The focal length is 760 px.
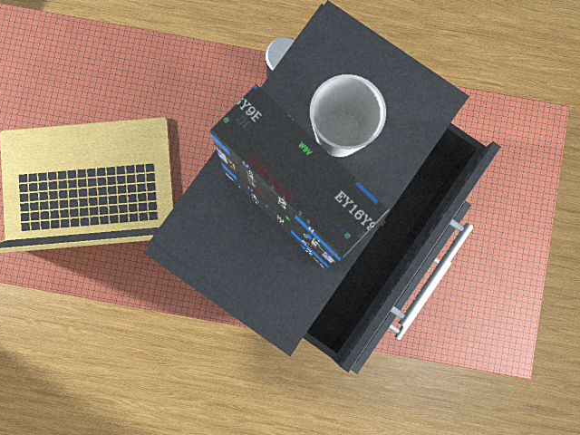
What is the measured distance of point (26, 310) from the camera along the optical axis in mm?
2268

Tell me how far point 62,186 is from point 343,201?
96.3 centimetres

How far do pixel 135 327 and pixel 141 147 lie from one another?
93.6cm

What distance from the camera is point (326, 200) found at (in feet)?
2.09

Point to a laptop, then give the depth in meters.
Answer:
[83,185], 1.467 meters

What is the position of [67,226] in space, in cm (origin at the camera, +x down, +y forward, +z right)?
(1.7, 145.8, -43.1)

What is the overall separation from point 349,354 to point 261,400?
145.6 cm

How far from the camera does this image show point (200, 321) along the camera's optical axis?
2276 millimetres

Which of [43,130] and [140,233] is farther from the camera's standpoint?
[43,130]

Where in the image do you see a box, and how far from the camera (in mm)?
(294, 178), 638 mm

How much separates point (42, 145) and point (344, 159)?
0.82m

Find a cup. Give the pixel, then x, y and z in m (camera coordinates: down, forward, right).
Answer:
(346, 114), at (-0.118, 0.869, 0.065)

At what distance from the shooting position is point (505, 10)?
2406 millimetres

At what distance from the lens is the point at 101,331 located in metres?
2.27

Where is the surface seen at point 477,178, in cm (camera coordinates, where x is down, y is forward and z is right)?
(-4.5, 88.6, 21.9)

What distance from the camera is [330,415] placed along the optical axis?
2255 mm

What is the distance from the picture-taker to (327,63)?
879 mm

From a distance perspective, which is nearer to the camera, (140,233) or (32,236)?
(140,233)

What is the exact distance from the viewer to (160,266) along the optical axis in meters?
1.47
